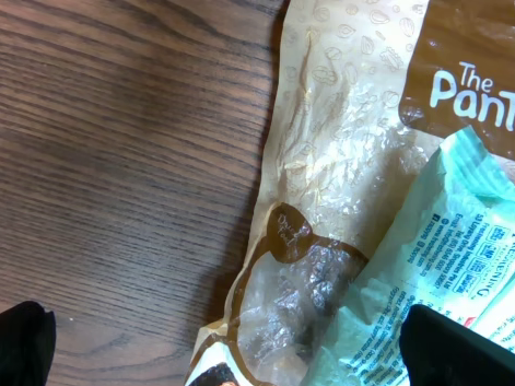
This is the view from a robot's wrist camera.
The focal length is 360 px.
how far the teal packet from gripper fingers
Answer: 0.071m
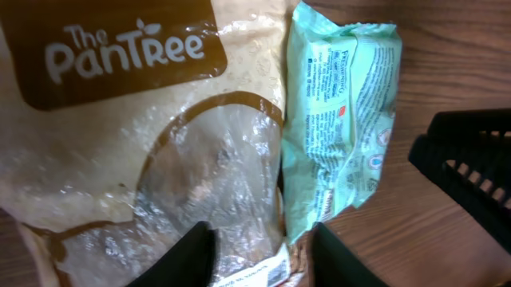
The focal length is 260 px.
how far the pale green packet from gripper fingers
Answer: 0.089m
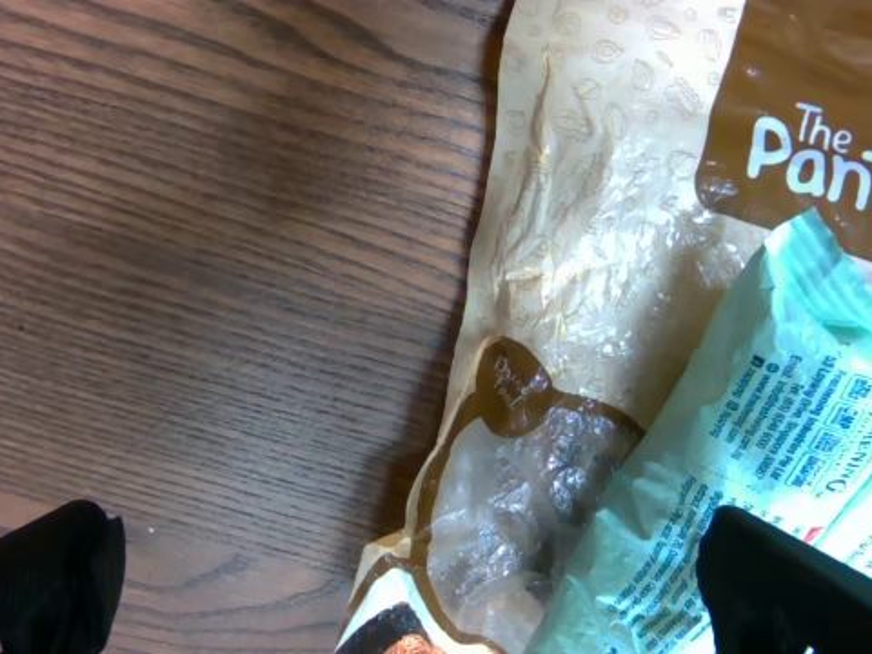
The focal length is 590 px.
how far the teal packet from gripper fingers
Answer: 0.072m
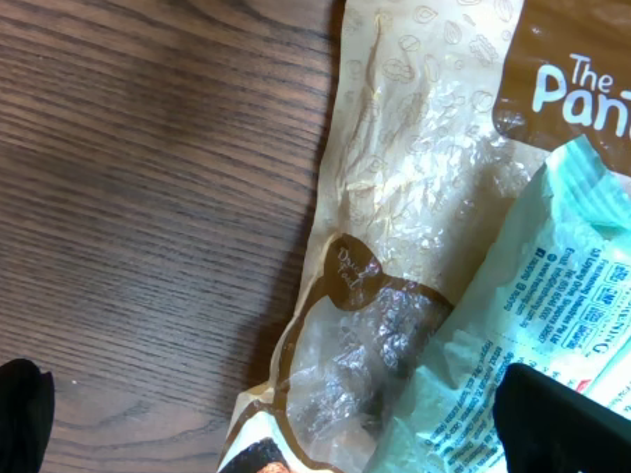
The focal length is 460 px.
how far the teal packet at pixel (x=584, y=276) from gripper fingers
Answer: 0.071m
